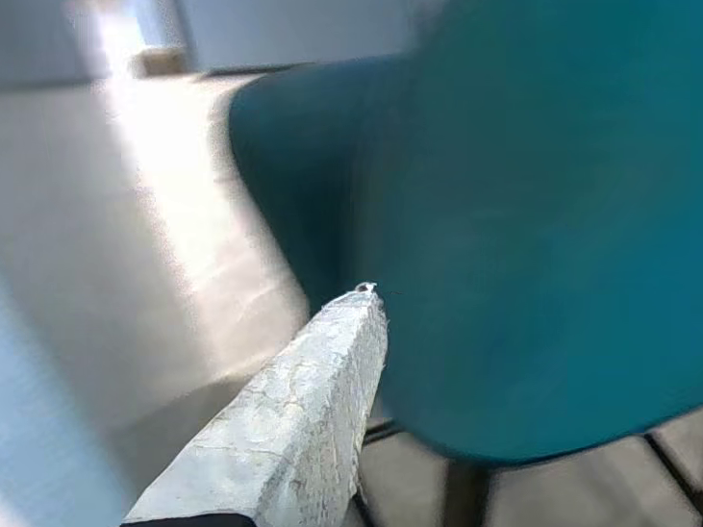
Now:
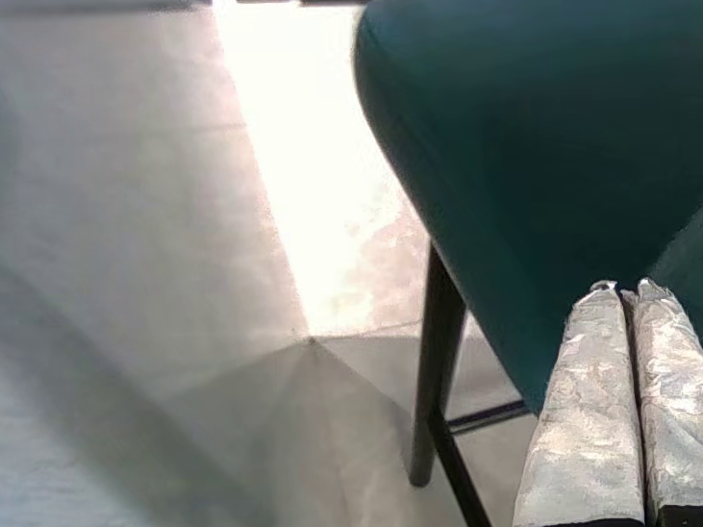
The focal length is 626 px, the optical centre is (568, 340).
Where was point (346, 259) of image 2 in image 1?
[254, 305]
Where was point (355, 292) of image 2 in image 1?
[263, 335]
